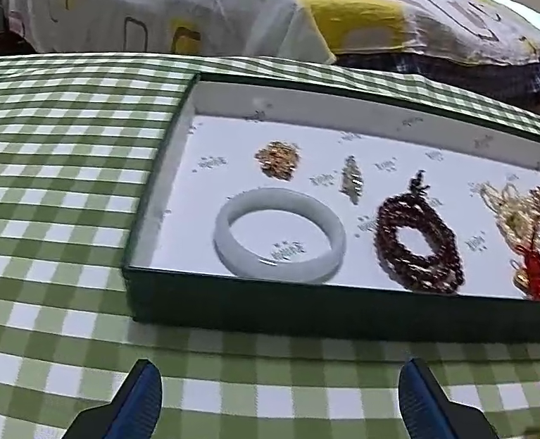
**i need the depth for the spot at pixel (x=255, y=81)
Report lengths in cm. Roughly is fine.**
Approximately 32 cm.

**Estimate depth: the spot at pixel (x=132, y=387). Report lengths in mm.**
100 mm.

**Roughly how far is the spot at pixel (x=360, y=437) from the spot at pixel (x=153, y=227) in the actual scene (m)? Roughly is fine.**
I'd say 0.14 m.

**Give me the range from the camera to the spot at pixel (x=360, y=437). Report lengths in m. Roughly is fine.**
Looks like 0.15 m.

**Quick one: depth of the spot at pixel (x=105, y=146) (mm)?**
It's roughly 289 mm from the lens.

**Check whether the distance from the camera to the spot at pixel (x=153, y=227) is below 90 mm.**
Nope

